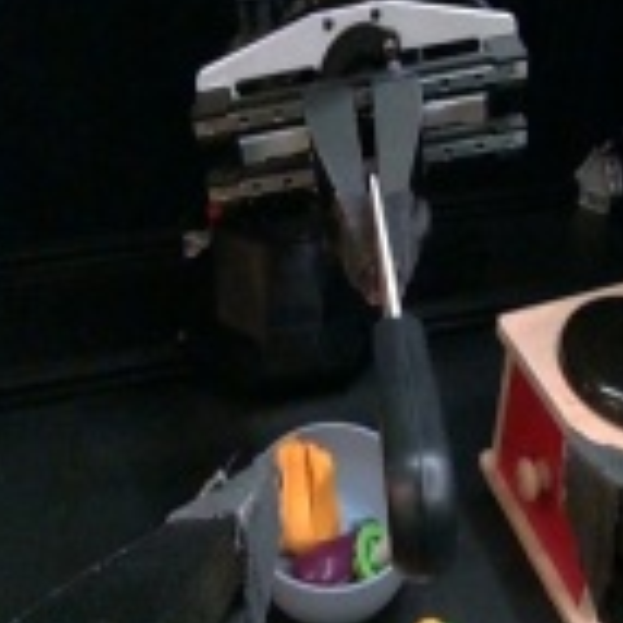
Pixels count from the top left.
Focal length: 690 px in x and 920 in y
Please determine how far apart the point at 385,241 and the grey bowl at 337,603 are.
Answer: ~229 mm
Compared with the point at 590,206, is the grey bowl at 337,603 closer to the camera? (Y/N)
Answer: Y
What's the camera's distance to the point at 603,89?
Answer: ~819 mm
Depth to the point at 507,80, please.
Answer: ~324 mm
What depth would a depth sensor at the camera report for the point at 2,2?
Answer: ~676 mm
What's the camera depth reading for the point at 385,241?
Answer: ~253 mm
The point at 485,233 — depth?
Answer: ~793 mm
